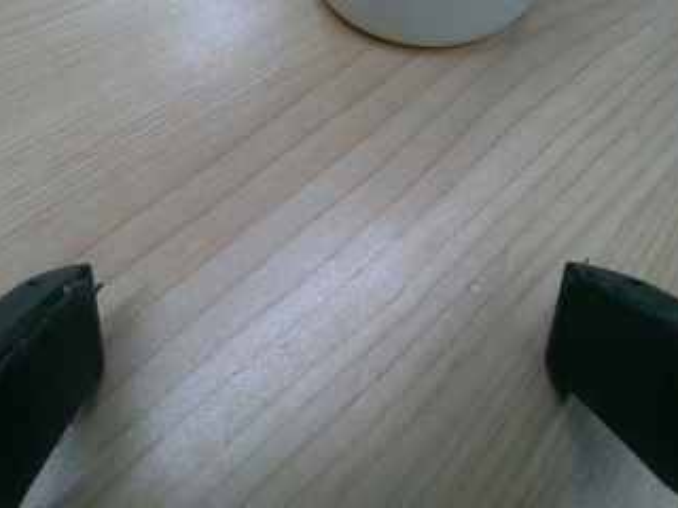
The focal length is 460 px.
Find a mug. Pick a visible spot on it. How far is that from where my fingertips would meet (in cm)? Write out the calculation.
Where the fingertips would meet: pixel (314, 284), depth ~ 11.4 cm
Mug: pixel (407, 26), depth ~ 14.0 cm
Ahead = object depth - fingertip depth = 14.0 - 11.4 = 2.6 cm
Right of the fingertips ~ 3.1 cm
Down from the fingertips ~ -7.7 cm
Distance = sqrt(ahead**2 + right**2 + down**2) = sqrt(2.6**2 + 3.1**2 + (-7.7)**2) = 8.7 cm
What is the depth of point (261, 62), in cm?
14.3
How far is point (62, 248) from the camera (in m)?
0.113
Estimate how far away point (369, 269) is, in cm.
11.5
